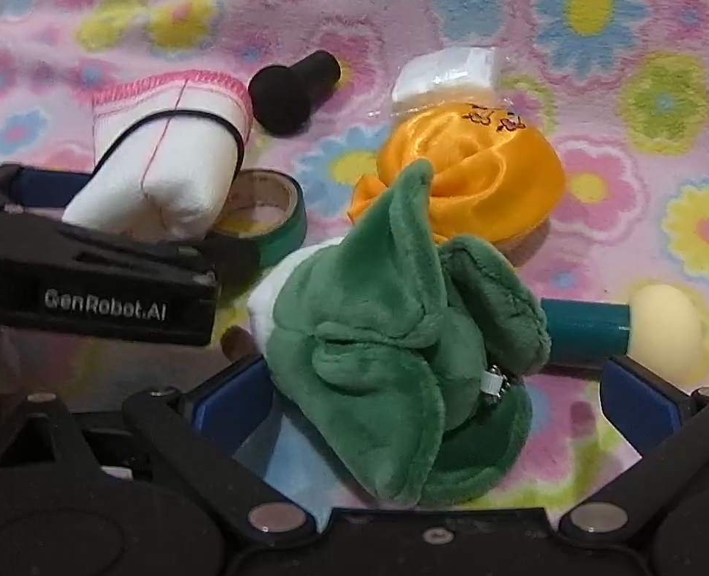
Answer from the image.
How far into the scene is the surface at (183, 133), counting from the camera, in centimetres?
I'd estimate 18.1 centimetres.
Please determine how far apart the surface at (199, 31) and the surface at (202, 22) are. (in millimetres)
~6 millimetres
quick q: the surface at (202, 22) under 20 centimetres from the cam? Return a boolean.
false
